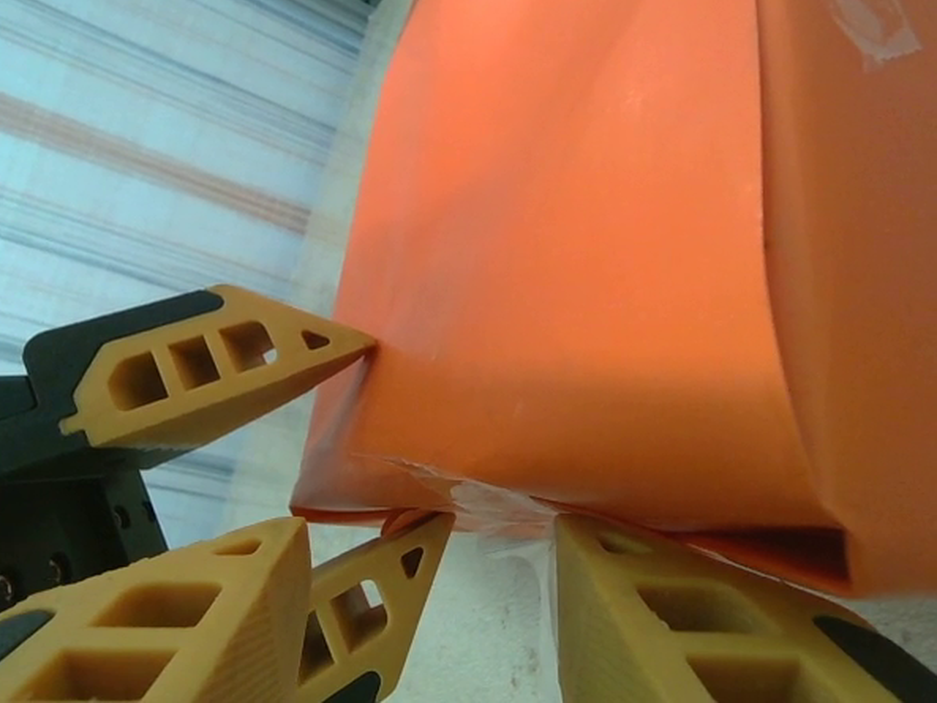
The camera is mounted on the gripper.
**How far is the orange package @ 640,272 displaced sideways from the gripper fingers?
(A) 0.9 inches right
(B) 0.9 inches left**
(A)

